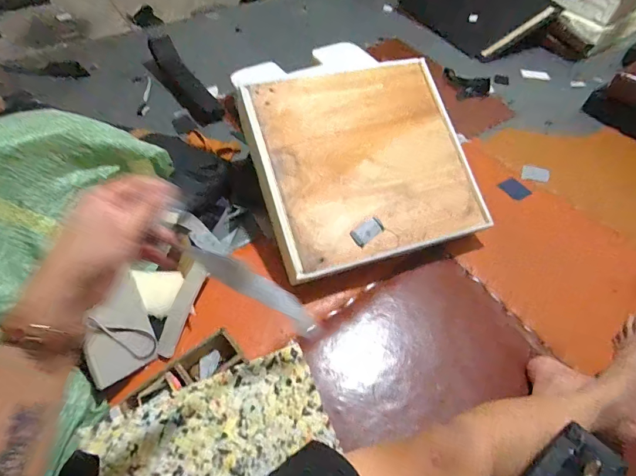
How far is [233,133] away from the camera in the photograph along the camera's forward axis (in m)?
1.24

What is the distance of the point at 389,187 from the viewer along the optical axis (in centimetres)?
92.3

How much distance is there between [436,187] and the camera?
94.6 cm

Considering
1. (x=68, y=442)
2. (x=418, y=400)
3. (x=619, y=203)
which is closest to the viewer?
(x=68, y=442)

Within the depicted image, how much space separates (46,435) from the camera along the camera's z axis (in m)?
0.31

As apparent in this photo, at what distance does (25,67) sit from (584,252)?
233.8cm

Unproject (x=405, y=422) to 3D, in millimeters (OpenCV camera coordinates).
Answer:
(173, 367, 735)

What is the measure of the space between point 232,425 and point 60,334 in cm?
37.8

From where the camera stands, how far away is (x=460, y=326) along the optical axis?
0.85m

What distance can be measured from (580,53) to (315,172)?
1541 millimetres

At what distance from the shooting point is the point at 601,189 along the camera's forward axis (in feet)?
3.52

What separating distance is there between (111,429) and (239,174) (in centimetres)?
70.7

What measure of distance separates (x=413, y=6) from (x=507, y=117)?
94.7 cm

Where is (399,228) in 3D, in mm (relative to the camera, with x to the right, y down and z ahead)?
(199, -22, 898)

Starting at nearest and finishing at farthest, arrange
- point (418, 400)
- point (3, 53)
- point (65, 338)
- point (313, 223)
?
point (65, 338) < point (418, 400) < point (313, 223) < point (3, 53)

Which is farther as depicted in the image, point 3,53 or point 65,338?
point 3,53

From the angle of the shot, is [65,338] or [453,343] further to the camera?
[453,343]

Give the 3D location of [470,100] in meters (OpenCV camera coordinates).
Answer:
(0.620, -0.558, 1.500)

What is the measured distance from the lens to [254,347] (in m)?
0.81

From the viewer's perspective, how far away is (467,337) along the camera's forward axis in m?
0.83

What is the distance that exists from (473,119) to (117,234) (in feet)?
4.70

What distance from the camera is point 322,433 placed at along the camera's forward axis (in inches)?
23.75
